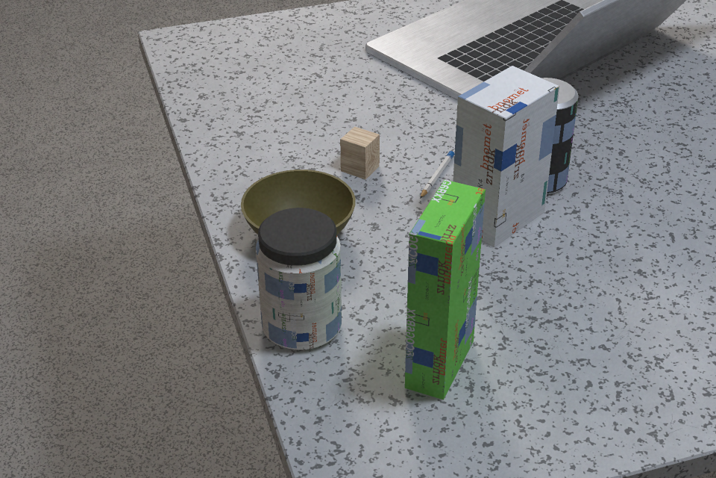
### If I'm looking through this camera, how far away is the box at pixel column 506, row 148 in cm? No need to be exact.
The camera is 115 cm from the box at pixel column 506, row 148.

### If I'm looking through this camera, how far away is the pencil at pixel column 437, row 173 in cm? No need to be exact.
The camera is 133 cm from the pencil at pixel column 437, row 173.

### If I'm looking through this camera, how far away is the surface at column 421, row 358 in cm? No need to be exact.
The camera is 102 cm from the surface at column 421, row 358.

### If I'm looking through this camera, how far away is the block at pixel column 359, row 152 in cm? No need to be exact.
The camera is 131 cm from the block at pixel column 359, row 152.

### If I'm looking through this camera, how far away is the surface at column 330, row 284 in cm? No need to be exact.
The camera is 106 cm from the surface at column 330, row 284.

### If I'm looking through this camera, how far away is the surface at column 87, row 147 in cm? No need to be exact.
The camera is 265 cm from the surface at column 87, row 147.

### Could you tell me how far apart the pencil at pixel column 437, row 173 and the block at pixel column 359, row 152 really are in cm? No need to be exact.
That's roughly 10 cm.

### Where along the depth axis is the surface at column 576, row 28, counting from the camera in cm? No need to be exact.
I'd estimate 128 cm.

